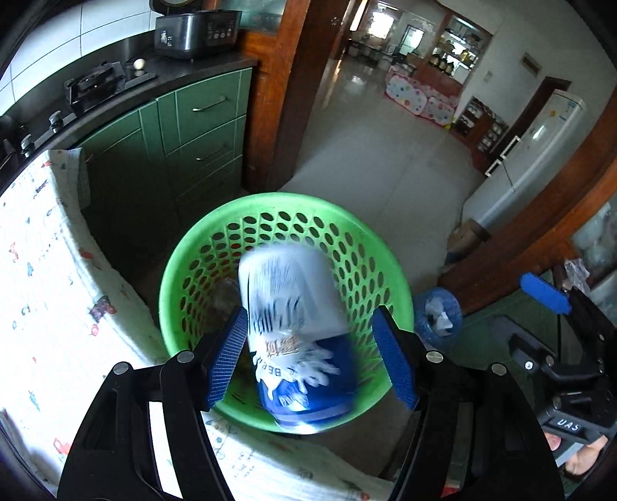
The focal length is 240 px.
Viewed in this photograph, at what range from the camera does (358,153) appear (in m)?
1.817

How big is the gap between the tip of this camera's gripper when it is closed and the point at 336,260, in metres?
0.231

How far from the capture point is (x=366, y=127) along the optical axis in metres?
2.148

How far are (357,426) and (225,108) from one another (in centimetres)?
137.8

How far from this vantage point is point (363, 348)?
0.290 metres

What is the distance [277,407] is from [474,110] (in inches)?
168.31

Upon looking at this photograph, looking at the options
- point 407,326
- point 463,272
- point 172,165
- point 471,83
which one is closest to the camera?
point 407,326

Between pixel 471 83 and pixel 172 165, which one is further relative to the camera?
pixel 471 83

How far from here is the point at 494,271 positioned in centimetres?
82.3

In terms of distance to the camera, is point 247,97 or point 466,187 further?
point 466,187

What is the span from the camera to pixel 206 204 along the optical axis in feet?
3.333

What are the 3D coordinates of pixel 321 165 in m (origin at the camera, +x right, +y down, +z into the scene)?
(0.073, -0.582, 1.594)

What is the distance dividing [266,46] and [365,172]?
123.4cm

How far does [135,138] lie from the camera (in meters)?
0.468

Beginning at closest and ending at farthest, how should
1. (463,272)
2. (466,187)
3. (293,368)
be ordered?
1. (293,368)
2. (463,272)
3. (466,187)

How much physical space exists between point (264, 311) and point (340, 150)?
186.4 centimetres

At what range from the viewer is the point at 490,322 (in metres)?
0.811

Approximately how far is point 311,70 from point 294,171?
759 millimetres

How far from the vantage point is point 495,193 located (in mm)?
1295

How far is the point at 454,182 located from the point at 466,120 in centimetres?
185.2

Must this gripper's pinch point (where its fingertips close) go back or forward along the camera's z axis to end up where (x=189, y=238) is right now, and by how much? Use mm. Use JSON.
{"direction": "forward", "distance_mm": 101}

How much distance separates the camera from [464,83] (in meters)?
2.729

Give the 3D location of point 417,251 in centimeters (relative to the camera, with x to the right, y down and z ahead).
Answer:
(67.7, 1.9, 140.5)

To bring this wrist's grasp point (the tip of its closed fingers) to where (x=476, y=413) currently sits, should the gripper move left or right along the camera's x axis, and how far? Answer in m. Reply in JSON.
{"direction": "right", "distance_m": 0.055}

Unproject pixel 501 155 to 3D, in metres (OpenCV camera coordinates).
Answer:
(1.565, -0.765, 1.363)

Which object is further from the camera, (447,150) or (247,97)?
(447,150)

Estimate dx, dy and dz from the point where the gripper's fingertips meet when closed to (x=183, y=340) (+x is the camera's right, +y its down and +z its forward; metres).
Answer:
(-0.119, 0.051, 0.058)
